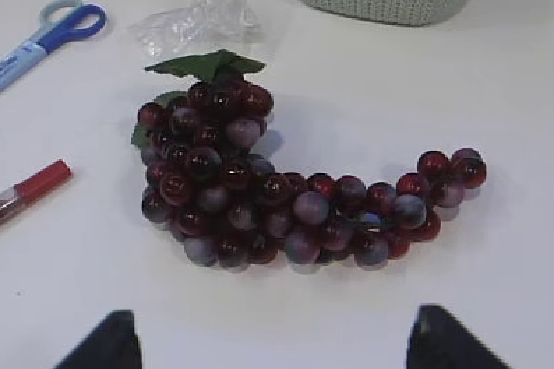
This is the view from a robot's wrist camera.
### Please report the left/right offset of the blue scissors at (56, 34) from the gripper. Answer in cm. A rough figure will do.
15 cm to the left

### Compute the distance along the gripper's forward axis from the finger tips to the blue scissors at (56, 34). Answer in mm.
400 mm

